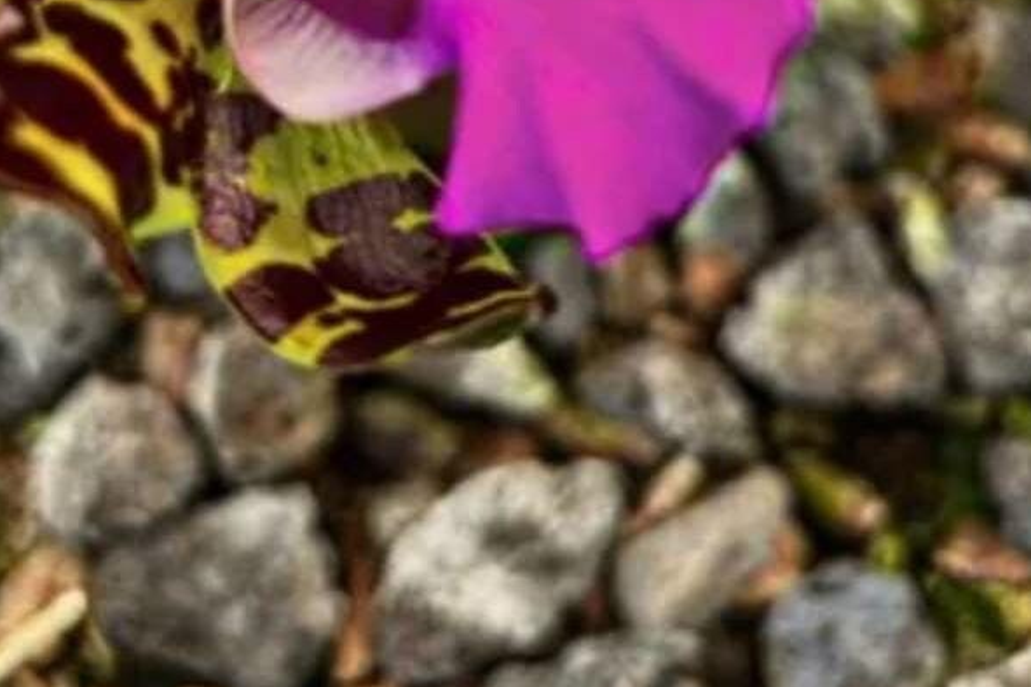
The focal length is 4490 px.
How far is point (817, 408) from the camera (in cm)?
41.0
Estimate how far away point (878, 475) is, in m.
0.410
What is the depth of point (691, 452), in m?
0.406
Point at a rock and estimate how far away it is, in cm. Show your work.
Location: (494, 569)
Opposite edges: (379, 661), (614, 473)
Size in pixels = √((614 − 379)² + (661 − 473)²) = 301 px
Actual size ≈ 2.7 cm
Depth = focal length × actual size ÷ size in pixels = 4490 × 2.7 ÷ 301 = 40.3 cm
